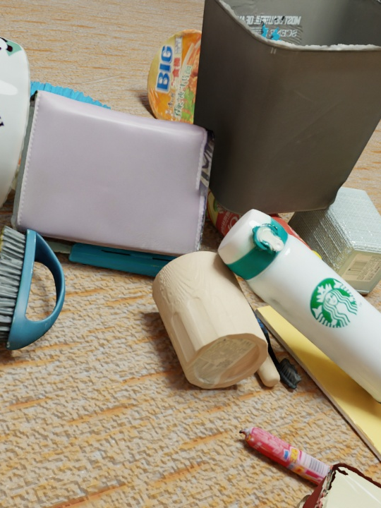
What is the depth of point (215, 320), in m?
0.58
